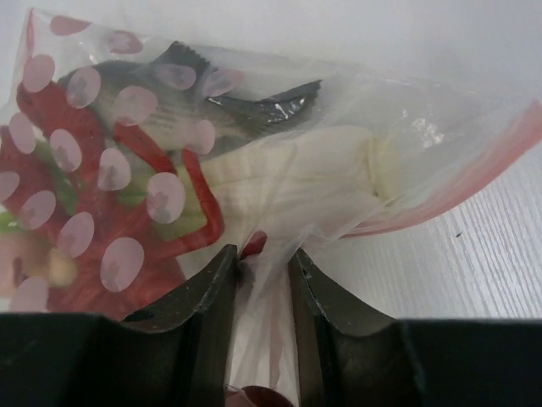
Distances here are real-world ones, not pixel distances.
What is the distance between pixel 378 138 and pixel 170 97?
0.126 m

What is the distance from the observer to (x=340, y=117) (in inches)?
7.91

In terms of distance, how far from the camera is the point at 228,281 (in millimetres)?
109

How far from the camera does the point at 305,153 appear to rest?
0.582 feet

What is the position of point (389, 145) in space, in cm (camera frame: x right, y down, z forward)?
(6.9, -3.5, 19.2)

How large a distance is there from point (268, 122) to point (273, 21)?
78 mm

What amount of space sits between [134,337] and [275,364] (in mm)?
129

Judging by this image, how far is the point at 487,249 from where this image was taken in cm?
17.6

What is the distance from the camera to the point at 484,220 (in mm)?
177

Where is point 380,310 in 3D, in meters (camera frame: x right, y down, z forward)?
(0.065, 0.061, 0.195)

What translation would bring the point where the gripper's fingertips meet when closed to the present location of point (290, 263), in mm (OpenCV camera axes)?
(12, 3, -15)

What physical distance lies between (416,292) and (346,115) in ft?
0.365

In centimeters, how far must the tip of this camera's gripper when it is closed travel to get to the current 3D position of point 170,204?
5.6

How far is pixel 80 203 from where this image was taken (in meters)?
0.185

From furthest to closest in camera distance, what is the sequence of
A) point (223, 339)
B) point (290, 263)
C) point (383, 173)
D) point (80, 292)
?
point (383, 173) → point (80, 292) → point (290, 263) → point (223, 339)

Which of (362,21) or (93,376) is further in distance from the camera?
(362,21)

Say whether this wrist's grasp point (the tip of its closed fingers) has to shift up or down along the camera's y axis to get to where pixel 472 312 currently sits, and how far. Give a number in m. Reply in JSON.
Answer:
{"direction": "down", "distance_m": 0.037}

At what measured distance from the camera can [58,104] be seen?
0.203 m

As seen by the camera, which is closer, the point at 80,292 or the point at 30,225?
the point at 80,292

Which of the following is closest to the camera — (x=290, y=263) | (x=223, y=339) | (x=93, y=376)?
(x=93, y=376)

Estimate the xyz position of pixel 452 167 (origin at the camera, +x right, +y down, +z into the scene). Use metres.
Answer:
(0.100, -0.021, 0.181)

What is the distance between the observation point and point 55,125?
200mm

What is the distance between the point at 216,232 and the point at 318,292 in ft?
0.280

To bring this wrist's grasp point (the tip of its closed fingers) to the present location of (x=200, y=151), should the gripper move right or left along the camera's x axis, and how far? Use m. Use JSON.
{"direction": "left", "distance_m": 0.035}

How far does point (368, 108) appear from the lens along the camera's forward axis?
19.8cm

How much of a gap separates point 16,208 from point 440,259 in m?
0.249
